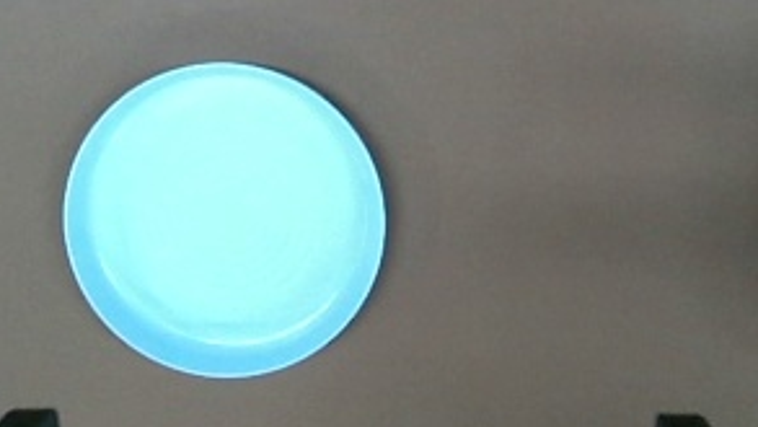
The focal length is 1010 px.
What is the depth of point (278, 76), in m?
0.572
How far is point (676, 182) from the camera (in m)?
0.598
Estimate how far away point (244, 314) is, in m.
0.602
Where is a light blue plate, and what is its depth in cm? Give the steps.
Pixel: (223, 190)
Edges: (65, 219), (384, 219)
Size in pixels = 384 - 65 = 319 px
Real size ≈ 18.7 cm
Depth = focal length × real size / size in pixels = 1010 × 18.7 / 319 = 59.2 cm
